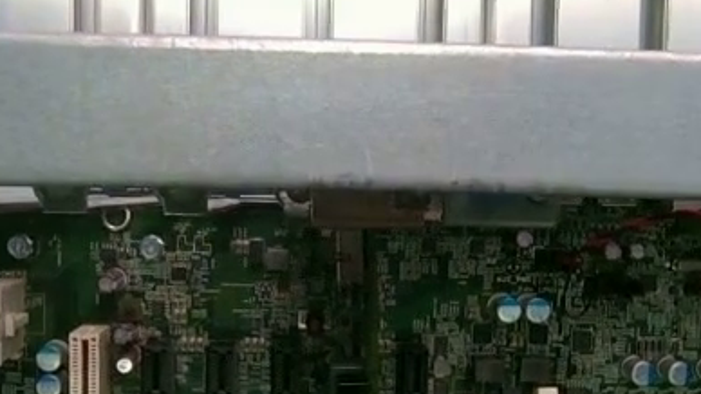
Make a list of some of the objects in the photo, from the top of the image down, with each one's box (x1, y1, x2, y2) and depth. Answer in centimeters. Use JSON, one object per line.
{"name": "blue capacitor", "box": [522, 295, 553, 325], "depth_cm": 22.5}
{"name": "blue capacitor", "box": [495, 295, 524, 325], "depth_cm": 22.5}
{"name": "blue capacitor", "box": [34, 340, 69, 374], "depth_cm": 22.0}
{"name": "blue capacitor", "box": [622, 356, 659, 387], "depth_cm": 23.0}
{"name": "blue capacitor", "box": [659, 356, 692, 387], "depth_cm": 23.1}

